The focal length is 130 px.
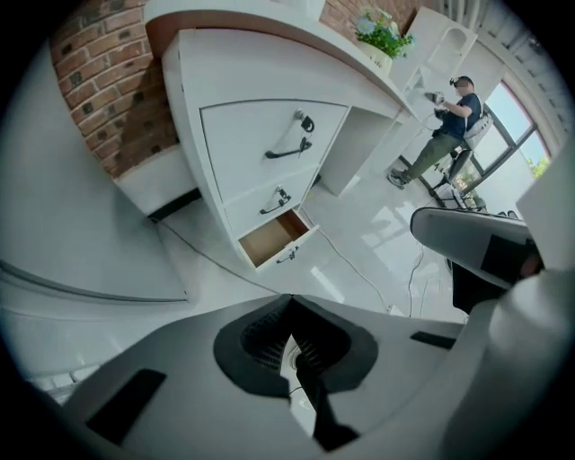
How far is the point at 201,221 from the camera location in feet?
2.277

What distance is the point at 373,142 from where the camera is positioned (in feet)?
1.998

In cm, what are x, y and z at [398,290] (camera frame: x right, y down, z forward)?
(79.8, 45.4, 78.4)

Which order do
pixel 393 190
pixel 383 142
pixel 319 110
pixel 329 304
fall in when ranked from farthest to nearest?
1. pixel 393 190
2. pixel 383 142
3. pixel 319 110
4. pixel 329 304

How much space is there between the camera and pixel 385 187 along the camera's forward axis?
1305mm

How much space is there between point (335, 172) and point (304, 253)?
0.623m

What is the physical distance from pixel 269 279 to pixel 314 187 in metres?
0.731

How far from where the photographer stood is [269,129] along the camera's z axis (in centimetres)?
18.1

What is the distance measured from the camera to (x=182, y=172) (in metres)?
0.550

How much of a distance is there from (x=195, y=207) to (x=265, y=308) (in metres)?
0.856

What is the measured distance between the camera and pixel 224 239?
2.245ft

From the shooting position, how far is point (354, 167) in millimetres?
785

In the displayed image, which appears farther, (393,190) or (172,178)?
(393,190)

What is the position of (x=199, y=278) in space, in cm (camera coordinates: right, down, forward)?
(-43.2, 24.6, 57.1)

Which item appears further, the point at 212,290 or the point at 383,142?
the point at 383,142

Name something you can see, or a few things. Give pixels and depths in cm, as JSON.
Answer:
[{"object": "desk drawer", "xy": [274, 237], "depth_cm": 65.1}]

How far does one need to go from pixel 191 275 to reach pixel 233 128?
0.688 m

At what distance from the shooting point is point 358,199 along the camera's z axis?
3.526 ft
